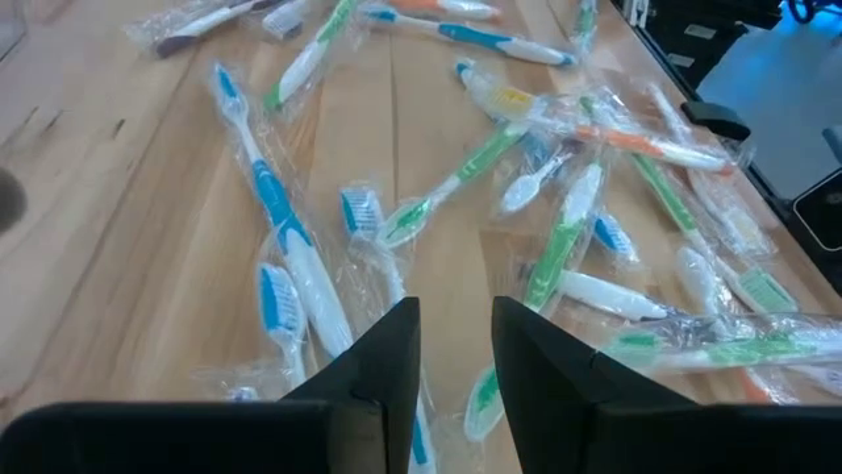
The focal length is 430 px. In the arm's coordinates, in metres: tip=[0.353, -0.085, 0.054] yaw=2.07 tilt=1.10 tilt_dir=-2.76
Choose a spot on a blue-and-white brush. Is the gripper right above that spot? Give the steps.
Blue-and-white brush: pixel (282, 231)
Going straight down, the gripper lands at: (414, 408)
Error right in the picture ≈ -0.060 m
Error up in the picture ≈ 0.065 m
Picture right, in the arm's axes = (cos(yaw), sin(yaw)) = (cos(2.07), sin(2.07)) = (-0.479, 0.878)
Picture up, in the arm's axes = (-sin(yaw), cos(yaw)) = (-0.878, -0.479)
Move = error right × picture right + error up × picture up = -0.060 × (-0.479, 0.878) + 0.065 × (-0.878, -0.479) = (-0.028, -0.084) m
Target = tip + move = (0.353, -0.085) + (-0.028, -0.084) = (0.325, -0.169) m
Distance to move = √((-0.028)² + (-0.084)²) = 0.089 m
Lined up (within 0.02 m)? 0.089 ≥ 0.02, so no
